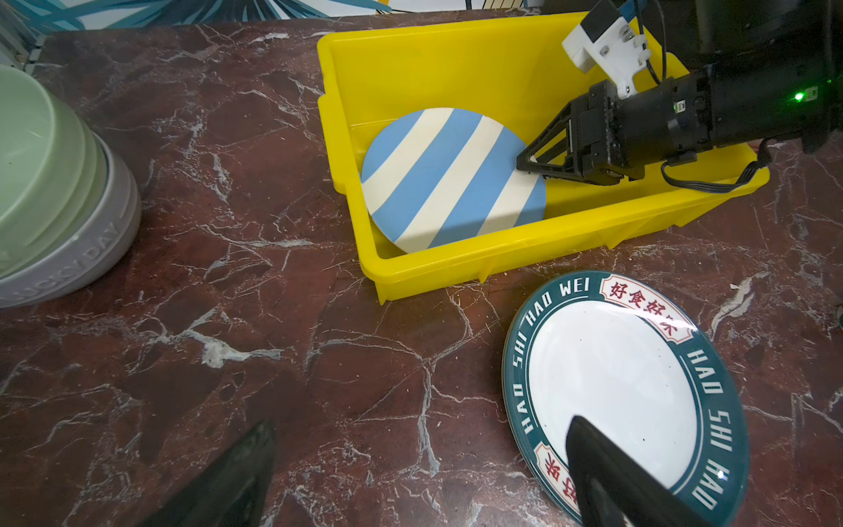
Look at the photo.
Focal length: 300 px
I need the striped plate at (446,191) at the lettered plate at (610,357). Do I move it left or right in the picture?

right

Judging by the image, which way, down or up, should the striped plate at (446,191) go to reach the yellow bin at (496,68)?

up

Would you say the yellow bin at (496,68) sits to the left of the claw? Write 1 for yes and 0 for no.

0

